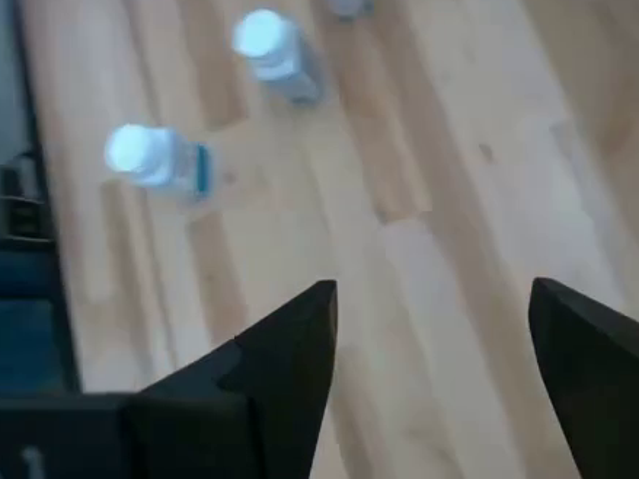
To help someone find the pale round cap at 131,150, should I tell them to look right of the small white-capped bottle at 274,48 in the image?
A) no
B) yes
A
If a robot misplaced the small white-capped bottle at 274,48 onto the pale round cap at 131,150's location, which direction in the image fixes it, right or left?
A) left
B) right
B
If y coordinates were measured upward from the bottom edge of the photo, which of the pale round cap at 131,150 or the small white-capped bottle at 274,48 would have the smaller y?
A) the pale round cap
B) the small white-capped bottle
A
